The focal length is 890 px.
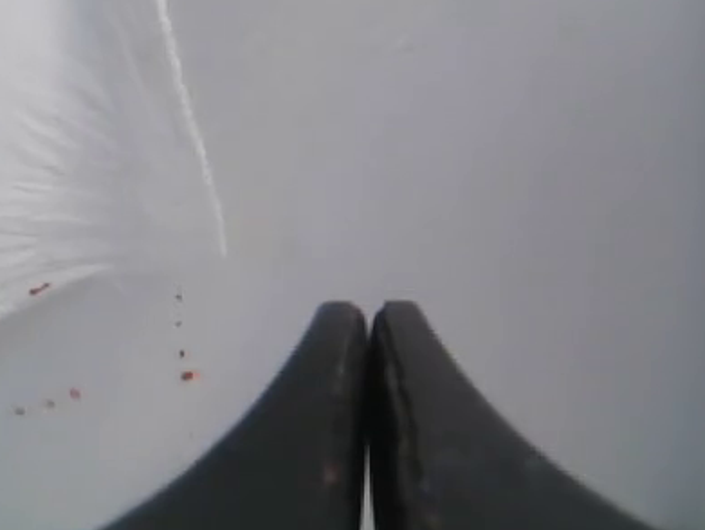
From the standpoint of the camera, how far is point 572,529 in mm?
67

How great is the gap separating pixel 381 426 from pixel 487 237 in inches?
22.47

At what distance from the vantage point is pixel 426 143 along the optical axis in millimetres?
645

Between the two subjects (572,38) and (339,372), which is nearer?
(339,372)

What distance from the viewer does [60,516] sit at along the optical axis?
738 millimetres

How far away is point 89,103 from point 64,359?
0.20m

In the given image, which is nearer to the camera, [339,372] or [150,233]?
[339,372]

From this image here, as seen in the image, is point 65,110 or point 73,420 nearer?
point 65,110

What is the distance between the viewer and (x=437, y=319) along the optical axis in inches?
26.88

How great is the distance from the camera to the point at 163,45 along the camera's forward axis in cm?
62.1

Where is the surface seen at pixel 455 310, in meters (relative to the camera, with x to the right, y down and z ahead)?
(0.078, 0.034, 0.681)

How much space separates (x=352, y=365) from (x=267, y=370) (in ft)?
1.99

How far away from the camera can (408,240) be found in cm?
66.6

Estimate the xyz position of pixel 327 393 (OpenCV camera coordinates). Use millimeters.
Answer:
(-3, 13, 93)

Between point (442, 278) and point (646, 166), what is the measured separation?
169 millimetres

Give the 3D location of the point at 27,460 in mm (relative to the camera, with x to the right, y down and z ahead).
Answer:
(-254, 151, 724)

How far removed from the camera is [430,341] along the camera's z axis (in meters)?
0.10

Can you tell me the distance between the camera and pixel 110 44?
0.61 metres

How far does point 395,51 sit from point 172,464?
0.37m

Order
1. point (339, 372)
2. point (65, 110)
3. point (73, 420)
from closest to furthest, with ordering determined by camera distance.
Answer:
point (339, 372) < point (65, 110) < point (73, 420)

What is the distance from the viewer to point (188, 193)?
65.3 centimetres

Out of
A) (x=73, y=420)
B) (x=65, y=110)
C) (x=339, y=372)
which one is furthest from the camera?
(x=73, y=420)

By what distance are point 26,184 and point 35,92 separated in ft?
0.21
